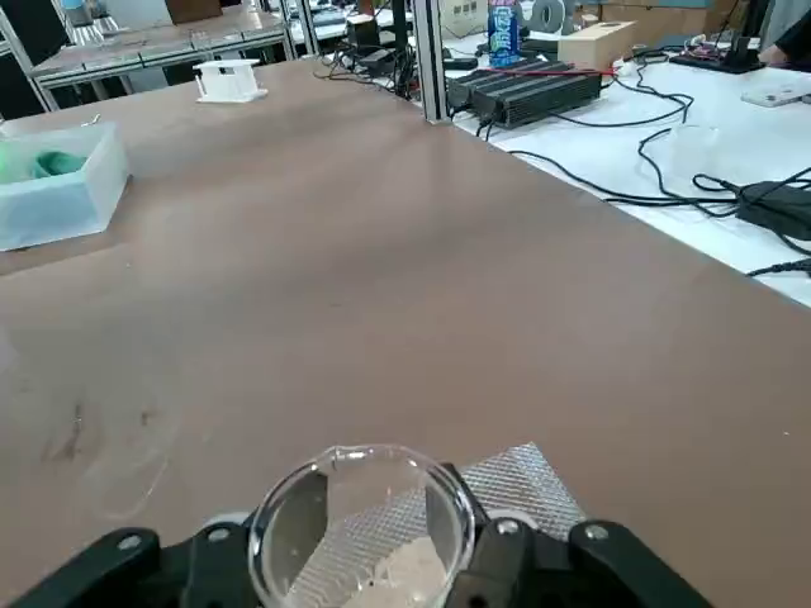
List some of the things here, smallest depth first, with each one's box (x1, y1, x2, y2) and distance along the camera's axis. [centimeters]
silver bubble wrap sheet: [288, 443, 585, 608]; 16.2 cm
black power supply: [736, 182, 811, 241]; 54.3 cm
translucent plastic bin: [0, 123, 129, 251]; 75.2 cm
black monitor stand: [669, 0, 769, 75]; 104.0 cm
small cardboard box: [558, 22, 636, 70]; 108.7 cm
blue drink can: [488, 0, 521, 67]; 131.4 cm
white plastic stand: [194, 60, 267, 104]; 142.0 cm
black power supply: [357, 48, 395, 77]; 148.0 cm

